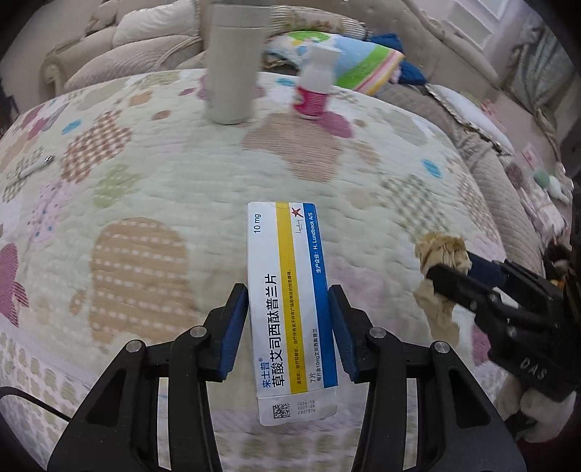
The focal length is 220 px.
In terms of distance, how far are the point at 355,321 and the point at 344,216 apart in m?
0.14

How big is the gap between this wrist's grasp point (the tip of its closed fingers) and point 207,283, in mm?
63

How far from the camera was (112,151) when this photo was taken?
192 mm

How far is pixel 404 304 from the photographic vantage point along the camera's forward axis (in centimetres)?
17.6

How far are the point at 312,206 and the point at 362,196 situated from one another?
0.11 metres

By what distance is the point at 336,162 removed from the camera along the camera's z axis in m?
0.24

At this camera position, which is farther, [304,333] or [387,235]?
[387,235]

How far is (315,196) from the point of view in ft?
0.70

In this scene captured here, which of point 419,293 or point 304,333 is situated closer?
point 304,333

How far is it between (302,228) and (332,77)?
0.24 m

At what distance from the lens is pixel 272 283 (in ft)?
0.36

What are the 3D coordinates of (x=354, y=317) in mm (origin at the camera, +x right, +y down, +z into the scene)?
(29, 34, 89)

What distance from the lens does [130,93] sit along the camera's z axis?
10.14 inches

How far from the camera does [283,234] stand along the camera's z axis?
0.409ft

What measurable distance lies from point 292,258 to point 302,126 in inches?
8.46

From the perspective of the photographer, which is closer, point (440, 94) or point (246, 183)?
point (246, 183)

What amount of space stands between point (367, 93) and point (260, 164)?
798mm

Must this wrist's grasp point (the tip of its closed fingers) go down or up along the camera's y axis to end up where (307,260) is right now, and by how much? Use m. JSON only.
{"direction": "up", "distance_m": 0.022}

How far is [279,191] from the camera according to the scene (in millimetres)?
206

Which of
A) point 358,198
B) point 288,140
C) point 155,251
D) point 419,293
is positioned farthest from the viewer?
point 288,140

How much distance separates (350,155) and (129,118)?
0.31 m

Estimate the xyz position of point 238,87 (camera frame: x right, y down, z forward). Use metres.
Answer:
(-0.055, -0.166, 0.204)

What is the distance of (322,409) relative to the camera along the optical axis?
0.09m

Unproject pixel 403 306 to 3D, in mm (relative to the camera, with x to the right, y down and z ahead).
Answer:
(105, 62, 176)

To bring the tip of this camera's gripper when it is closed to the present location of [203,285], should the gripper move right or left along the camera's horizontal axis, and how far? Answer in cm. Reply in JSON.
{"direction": "left", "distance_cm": 6.1}

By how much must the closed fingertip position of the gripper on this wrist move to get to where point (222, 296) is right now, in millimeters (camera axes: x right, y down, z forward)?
(-47, 7, 21)

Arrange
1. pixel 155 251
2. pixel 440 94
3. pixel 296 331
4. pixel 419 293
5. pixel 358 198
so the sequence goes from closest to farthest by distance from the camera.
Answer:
pixel 296 331 → pixel 419 293 → pixel 155 251 → pixel 358 198 → pixel 440 94
